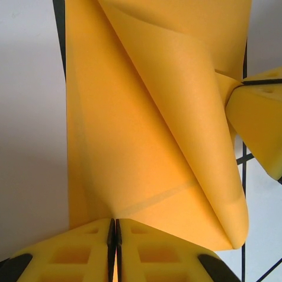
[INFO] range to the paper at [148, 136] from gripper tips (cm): 4.0
